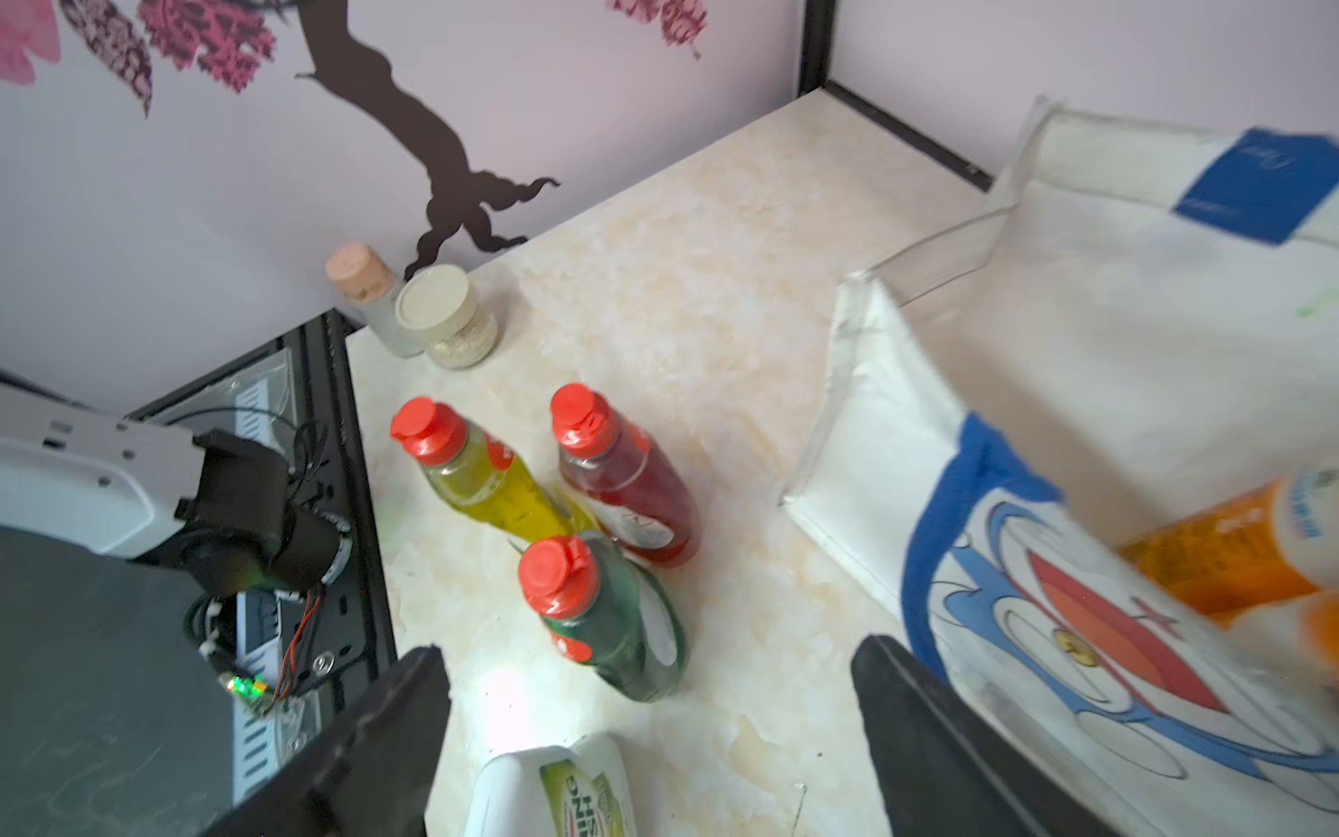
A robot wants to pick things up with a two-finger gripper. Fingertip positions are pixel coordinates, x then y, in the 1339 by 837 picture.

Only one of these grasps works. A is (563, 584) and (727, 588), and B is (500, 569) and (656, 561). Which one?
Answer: B

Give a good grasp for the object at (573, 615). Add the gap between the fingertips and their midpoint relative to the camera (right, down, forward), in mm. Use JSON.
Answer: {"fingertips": [[499, 632], [653, 559]], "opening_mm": 73, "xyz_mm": [-33, 79, 206]}

